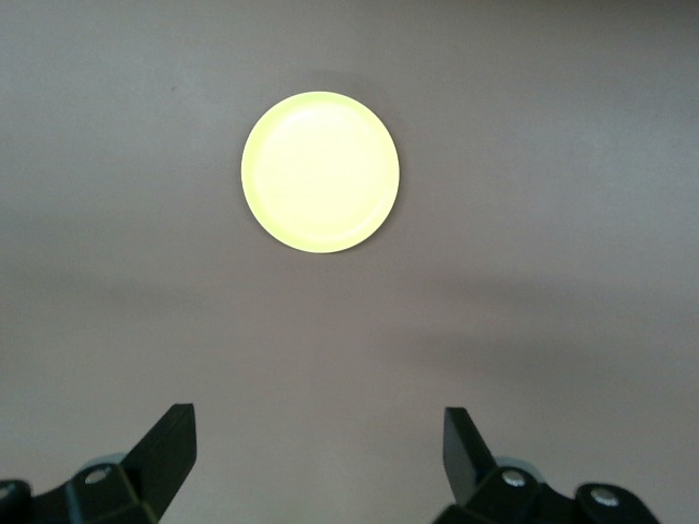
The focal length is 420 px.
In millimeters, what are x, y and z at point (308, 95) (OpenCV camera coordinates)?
(-50, -193, 483)

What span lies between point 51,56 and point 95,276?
268mm

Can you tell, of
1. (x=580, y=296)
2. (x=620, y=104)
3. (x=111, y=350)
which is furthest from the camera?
(x=111, y=350)

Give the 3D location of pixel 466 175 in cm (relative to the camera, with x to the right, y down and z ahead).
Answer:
(13.8, -10.7, 50.8)

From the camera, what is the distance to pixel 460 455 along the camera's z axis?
12.6cm

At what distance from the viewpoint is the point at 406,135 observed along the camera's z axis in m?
0.501

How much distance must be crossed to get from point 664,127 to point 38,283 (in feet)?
2.633

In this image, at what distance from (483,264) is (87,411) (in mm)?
575

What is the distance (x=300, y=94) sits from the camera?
0.482 meters

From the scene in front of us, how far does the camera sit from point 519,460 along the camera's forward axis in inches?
22.88

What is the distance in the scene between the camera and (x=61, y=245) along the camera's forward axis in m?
0.540

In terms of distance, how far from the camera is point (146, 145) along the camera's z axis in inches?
20.14

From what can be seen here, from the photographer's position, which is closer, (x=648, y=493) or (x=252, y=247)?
(x=252, y=247)

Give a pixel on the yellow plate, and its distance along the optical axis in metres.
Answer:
(321, 171), 0.510 metres

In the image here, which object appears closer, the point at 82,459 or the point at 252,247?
the point at 252,247

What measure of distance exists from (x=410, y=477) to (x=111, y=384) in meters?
0.434

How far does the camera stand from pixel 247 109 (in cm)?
50.0

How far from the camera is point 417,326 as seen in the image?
547 mm
